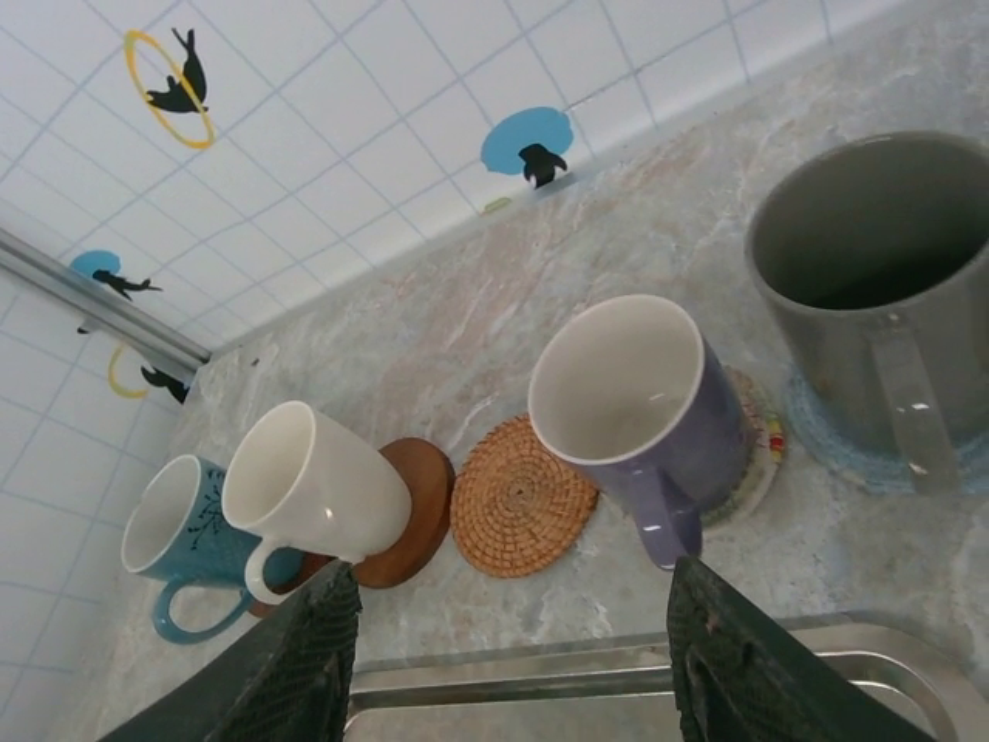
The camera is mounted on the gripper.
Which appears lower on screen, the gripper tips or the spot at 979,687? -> In the frame, the spot at 979,687 appears lower than the gripper tips.
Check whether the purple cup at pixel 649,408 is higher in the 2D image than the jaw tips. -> Yes.
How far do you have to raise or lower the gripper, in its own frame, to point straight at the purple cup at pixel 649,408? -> In gripper coordinates, the vertical correction needed to align with the purple cup at pixel 649,408 is 98 millimetres down.
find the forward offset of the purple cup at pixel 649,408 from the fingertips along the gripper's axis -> The remaining forward travel before the fingers are even with the purple cup at pixel 649,408 is 234 millimetres.
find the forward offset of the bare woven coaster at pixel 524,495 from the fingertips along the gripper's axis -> The remaining forward travel before the fingers are even with the bare woven coaster at pixel 524,495 is 235 millimetres.
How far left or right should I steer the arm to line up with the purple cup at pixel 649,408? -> The sideways correction needed to align the end effector with the purple cup at pixel 649,408 is 81 millimetres right.
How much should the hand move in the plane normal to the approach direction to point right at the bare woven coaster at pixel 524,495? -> In the end effector's frame, pointing the fingers straight at the bare woven coaster at pixel 524,495 calls for a shift of 10 millimetres right and 161 millimetres down.
